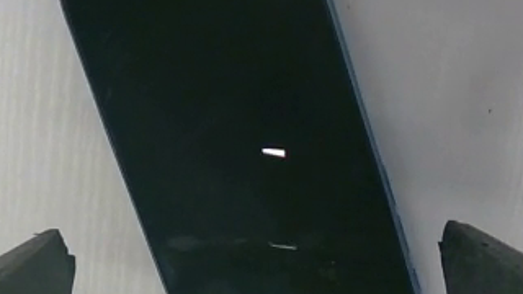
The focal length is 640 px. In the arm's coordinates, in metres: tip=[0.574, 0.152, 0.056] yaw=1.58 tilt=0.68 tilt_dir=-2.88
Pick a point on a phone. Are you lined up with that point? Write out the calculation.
Phone: pixel (236, 147)
Where the gripper would land if lowered vertically: (278, 203)
Error right in the image ≈ -0.012 m
Error up in the image ≈ 0.015 m
Image right, in the arm's axes = (cos(yaw), sin(yaw)) = (cos(1.58), sin(1.58)) = (-0.009, 1.000)
Image up, in the arm's axes = (-sin(yaw), cos(yaw)) = (-1.000, -0.009)
Move = error right × image right + error up × image up = -0.012 × (-0.009, 1.000) + 0.015 × (-1.000, -0.009) = (-0.015, -0.012) m
Target = tip + move = (0.574, 0.152) + (-0.015, -0.012) = (0.559, 0.140) m
Length of the move = √((-0.015)² + (-0.012)²) = 0.019 m
Lined up (within 0.02 m)? 0.019 < 0.02, so yes
